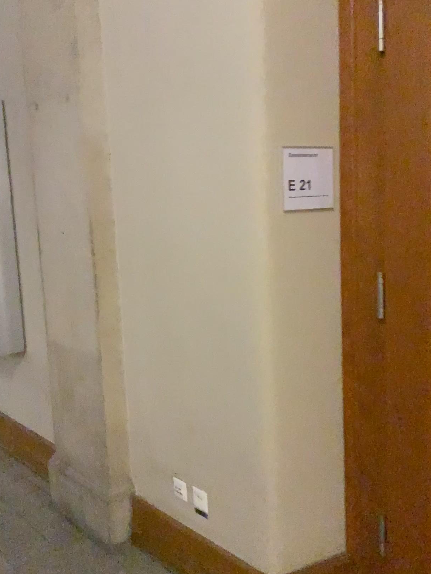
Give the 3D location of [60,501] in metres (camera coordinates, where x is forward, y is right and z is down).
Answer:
(2.97, -0.81, 1.12)

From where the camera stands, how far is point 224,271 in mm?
2024

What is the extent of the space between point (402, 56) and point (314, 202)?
53cm

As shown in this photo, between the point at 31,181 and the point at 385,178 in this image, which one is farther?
the point at 31,181

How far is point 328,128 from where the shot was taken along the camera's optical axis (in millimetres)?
1909

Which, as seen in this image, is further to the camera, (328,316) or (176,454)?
(176,454)

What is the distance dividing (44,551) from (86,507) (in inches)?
10.2

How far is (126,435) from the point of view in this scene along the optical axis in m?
2.63

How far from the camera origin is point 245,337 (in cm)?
199

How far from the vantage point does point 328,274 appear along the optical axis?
79.1 inches

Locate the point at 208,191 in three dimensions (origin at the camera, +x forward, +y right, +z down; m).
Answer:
(2.03, -0.02, -0.35)

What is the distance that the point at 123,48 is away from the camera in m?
2.31

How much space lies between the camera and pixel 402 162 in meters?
1.78

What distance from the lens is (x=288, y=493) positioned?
1991mm

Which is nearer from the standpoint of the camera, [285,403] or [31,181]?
[285,403]

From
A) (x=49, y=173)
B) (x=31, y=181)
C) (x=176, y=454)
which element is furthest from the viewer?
(x=31, y=181)

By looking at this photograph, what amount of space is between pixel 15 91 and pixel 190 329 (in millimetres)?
1644

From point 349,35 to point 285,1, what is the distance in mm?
244

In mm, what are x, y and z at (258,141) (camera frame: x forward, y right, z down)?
(1844, 144, -481)

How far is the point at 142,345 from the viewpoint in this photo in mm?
2495

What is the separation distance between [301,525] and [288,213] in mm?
1133

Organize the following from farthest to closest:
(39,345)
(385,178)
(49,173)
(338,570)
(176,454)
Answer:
(39,345), (49,173), (176,454), (338,570), (385,178)

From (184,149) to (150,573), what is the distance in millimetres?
1792
